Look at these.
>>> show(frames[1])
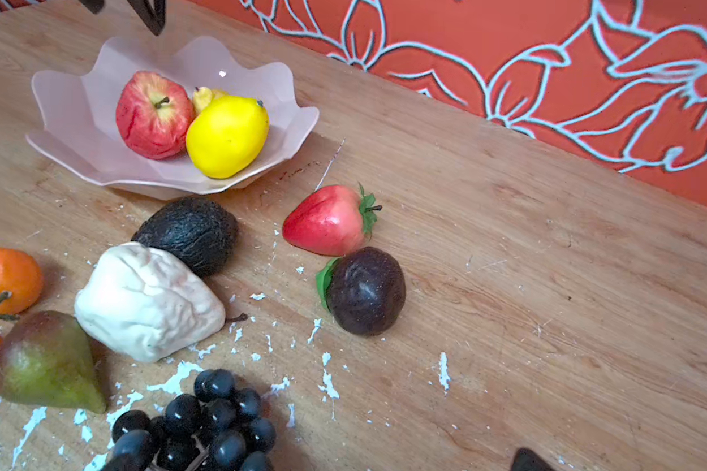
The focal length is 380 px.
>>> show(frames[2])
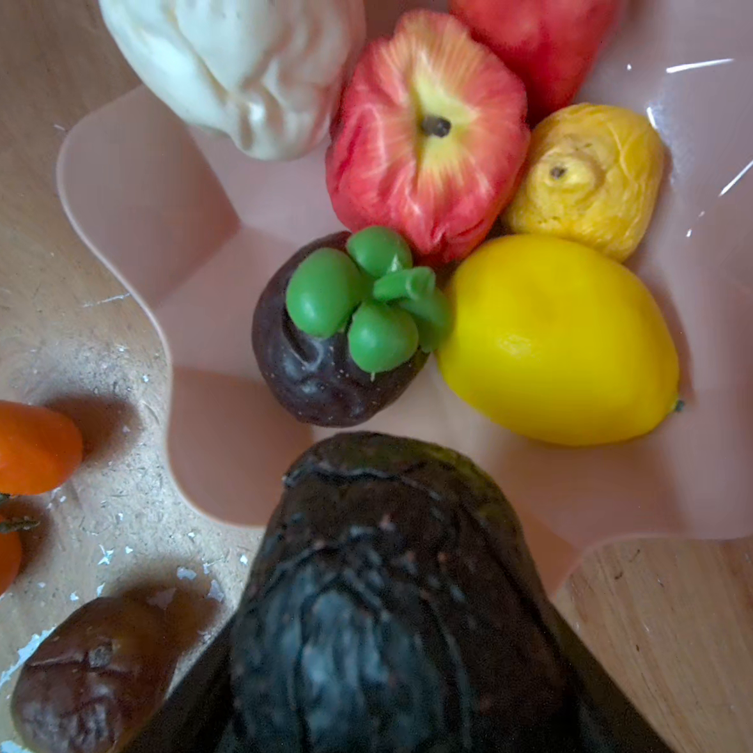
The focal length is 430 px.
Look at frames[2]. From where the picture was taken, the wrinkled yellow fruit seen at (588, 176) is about 13.7 centimetres away.
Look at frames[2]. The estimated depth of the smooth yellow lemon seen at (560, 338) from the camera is 12.8 centimetres.
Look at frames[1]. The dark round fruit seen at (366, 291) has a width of 5.9 centimetres.
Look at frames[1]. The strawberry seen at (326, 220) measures 7.0 centimetres across.
